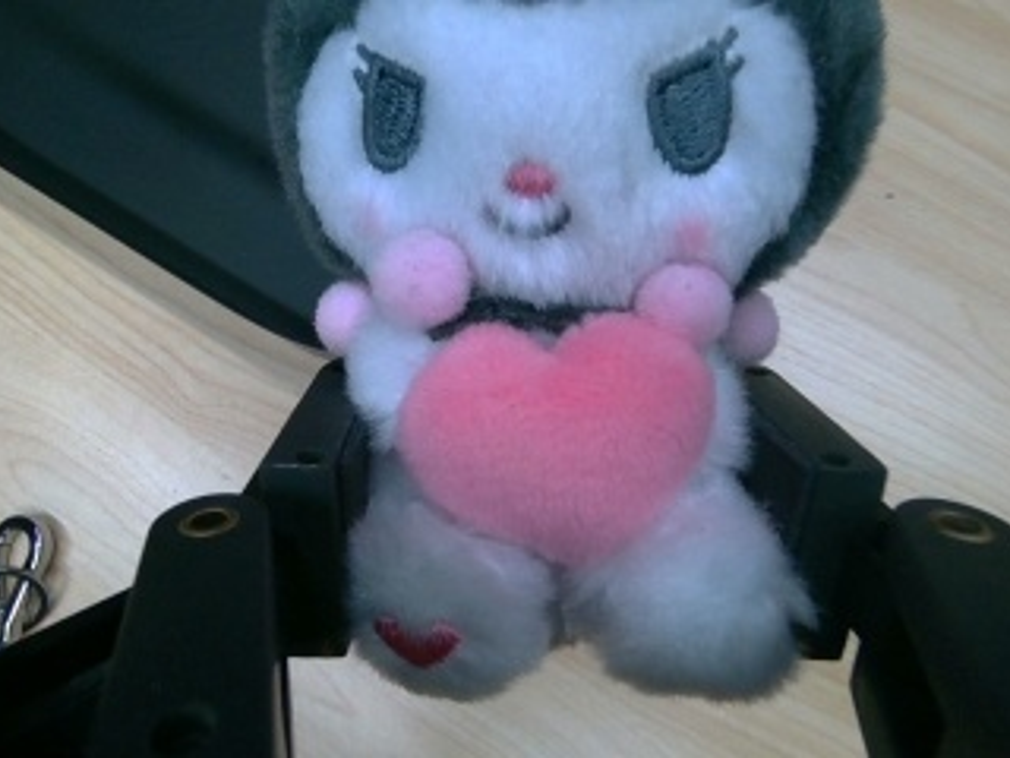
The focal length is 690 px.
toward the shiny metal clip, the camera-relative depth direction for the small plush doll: farther
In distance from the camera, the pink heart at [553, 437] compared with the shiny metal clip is closer.
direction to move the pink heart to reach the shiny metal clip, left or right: left
